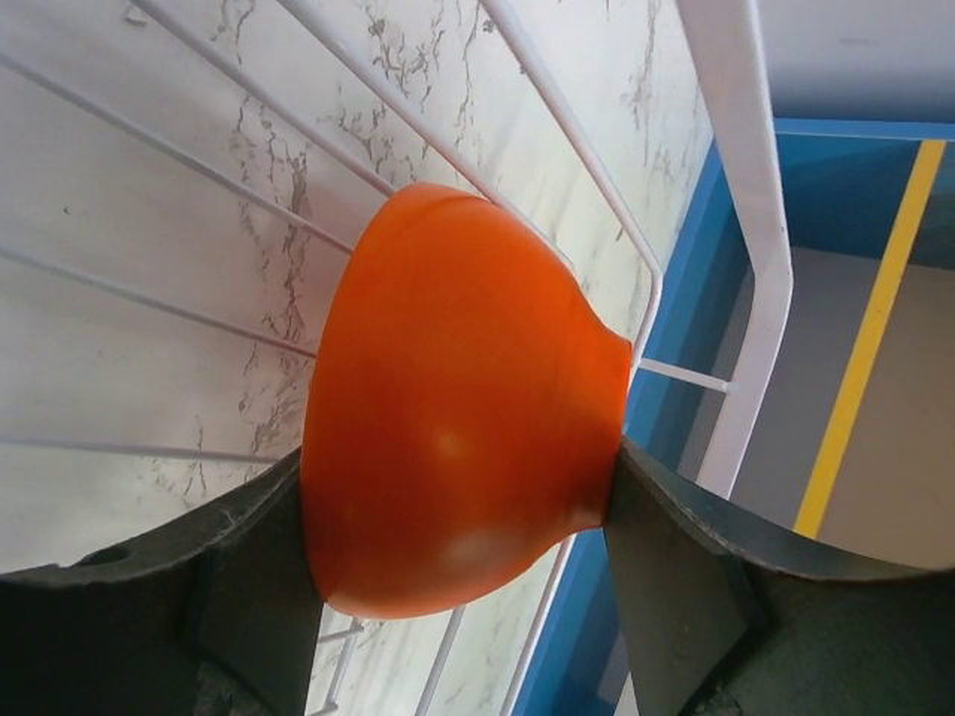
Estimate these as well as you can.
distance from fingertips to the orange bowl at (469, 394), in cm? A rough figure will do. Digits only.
4
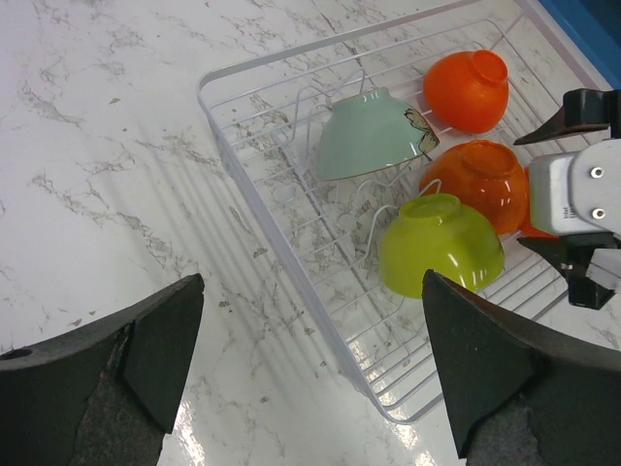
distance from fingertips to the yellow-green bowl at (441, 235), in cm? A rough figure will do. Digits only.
19
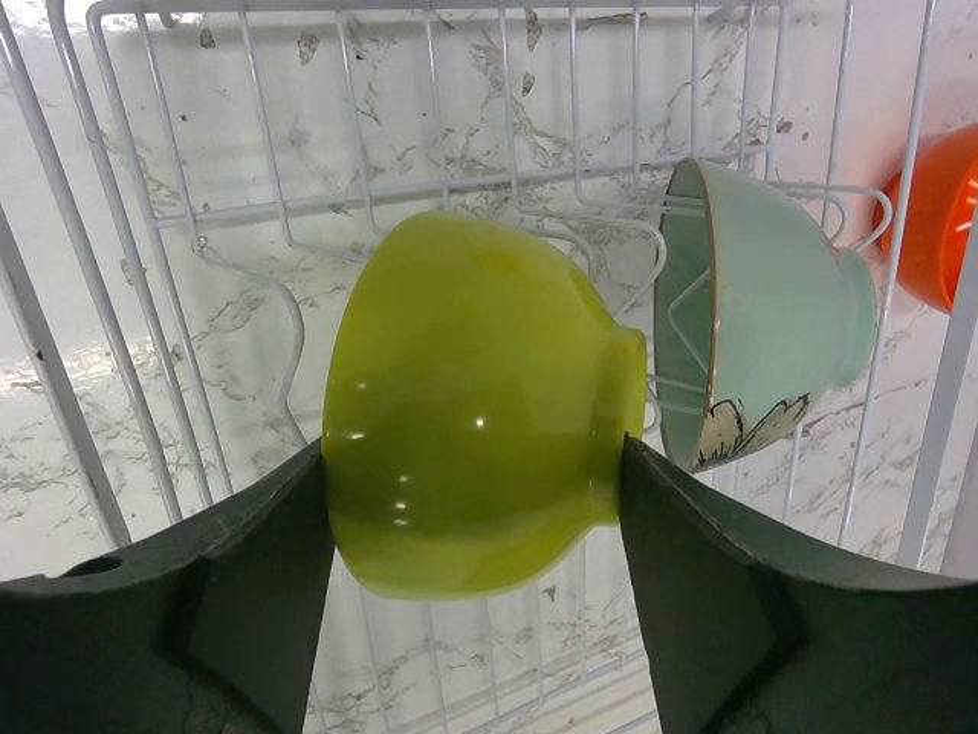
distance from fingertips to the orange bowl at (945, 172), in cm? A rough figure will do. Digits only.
31
